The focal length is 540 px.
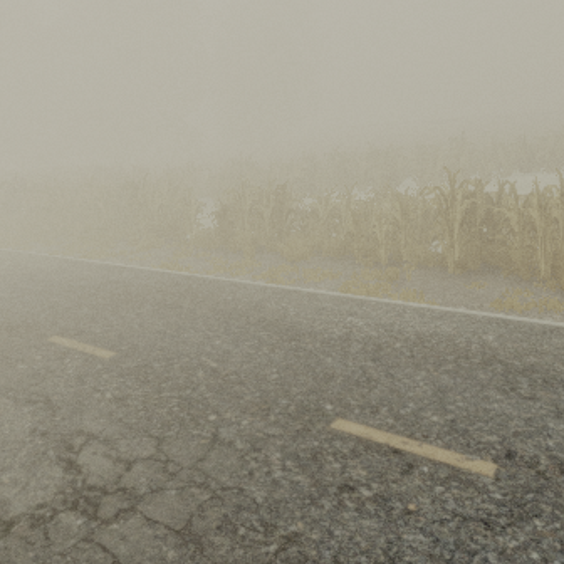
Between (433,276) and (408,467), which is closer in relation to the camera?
(408,467)

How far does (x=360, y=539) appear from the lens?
15.0 feet

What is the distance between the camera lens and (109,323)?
10176 mm

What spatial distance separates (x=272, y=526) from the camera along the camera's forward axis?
4899 millimetres

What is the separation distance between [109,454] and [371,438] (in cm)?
278

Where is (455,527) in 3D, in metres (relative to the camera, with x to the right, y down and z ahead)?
(1.40, 1.90, 4.48)

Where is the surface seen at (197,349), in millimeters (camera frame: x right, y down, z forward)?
(-1208, 935, 8495)

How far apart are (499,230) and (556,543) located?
309 inches

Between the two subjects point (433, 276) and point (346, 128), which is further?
point (346, 128)

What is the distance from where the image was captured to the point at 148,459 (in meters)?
6.11

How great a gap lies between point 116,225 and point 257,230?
6.45 meters

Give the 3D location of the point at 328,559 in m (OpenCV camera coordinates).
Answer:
(0.39, 2.05, 4.47)

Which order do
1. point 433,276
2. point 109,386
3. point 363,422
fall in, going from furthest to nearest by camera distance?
point 433,276 → point 109,386 → point 363,422

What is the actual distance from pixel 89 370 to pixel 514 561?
20.3 ft

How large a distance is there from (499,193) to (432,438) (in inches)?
285

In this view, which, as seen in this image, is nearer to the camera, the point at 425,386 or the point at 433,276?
the point at 425,386

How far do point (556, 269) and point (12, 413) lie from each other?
884 cm

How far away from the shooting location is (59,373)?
8463 millimetres

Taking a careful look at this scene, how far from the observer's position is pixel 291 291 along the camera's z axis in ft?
35.2

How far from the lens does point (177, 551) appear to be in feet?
16.0

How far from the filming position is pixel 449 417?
230 inches

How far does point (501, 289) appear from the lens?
9.68 metres

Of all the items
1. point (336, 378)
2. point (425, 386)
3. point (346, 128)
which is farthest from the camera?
point (346, 128)
